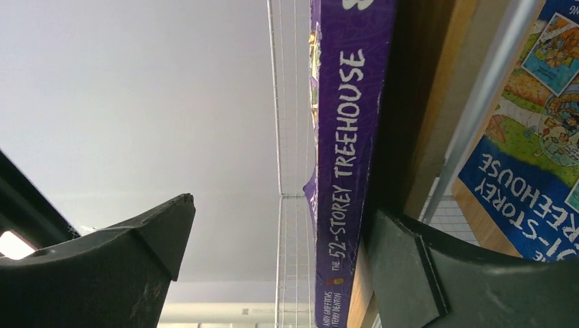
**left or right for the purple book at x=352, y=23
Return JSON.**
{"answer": "right"}

